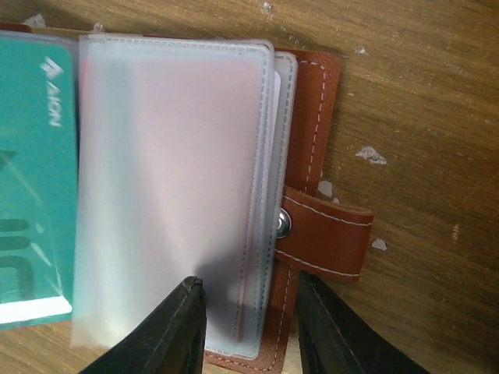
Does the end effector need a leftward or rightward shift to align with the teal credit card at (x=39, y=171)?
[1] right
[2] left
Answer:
[2]
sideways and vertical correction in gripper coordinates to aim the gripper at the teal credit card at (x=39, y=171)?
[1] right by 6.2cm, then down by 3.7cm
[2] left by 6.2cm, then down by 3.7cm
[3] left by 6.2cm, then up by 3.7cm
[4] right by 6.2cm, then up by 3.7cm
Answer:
[3]
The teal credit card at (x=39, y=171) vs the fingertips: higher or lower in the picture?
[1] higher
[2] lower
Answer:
[1]
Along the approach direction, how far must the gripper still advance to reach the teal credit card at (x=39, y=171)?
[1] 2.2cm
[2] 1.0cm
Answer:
[2]
